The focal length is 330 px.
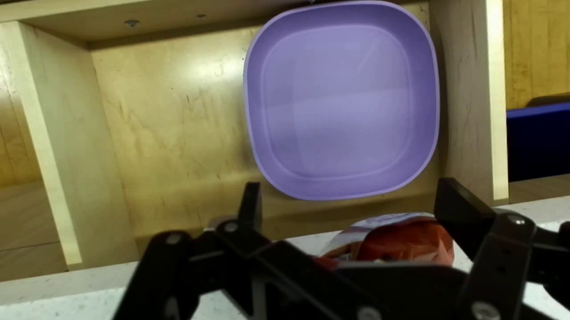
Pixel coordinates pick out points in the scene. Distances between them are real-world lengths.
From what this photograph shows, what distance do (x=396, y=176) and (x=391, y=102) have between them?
76mm

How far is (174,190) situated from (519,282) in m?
0.33

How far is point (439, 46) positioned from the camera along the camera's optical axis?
1.049 feet

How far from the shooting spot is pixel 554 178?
376 millimetres

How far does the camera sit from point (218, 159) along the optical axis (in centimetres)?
34.9

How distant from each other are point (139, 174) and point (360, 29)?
10.75 inches

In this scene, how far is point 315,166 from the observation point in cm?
34.4

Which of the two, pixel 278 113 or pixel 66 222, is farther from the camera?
pixel 278 113

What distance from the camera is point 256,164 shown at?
350 mm

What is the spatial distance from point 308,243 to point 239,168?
0.15m

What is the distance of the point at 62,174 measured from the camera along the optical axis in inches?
10.43

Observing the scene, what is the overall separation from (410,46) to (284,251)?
29.0 cm

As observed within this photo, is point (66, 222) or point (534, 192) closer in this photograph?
point (66, 222)

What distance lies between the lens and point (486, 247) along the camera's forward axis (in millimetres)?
95

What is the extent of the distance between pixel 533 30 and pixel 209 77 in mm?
1168

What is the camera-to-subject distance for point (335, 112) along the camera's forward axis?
335 mm

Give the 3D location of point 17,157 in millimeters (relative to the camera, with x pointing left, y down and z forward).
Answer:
(901, -8, 1093)

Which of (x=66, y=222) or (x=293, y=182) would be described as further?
(x=293, y=182)

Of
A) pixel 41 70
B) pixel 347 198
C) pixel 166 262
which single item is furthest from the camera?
pixel 347 198

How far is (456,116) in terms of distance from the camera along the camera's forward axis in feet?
1.01

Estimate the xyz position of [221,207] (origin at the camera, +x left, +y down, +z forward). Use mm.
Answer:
(72, 52, 357)

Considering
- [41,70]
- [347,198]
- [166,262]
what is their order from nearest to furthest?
[166,262], [41,70], [347,198]

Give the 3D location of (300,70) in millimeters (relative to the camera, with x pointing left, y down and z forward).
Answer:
(-14, -90, 328)
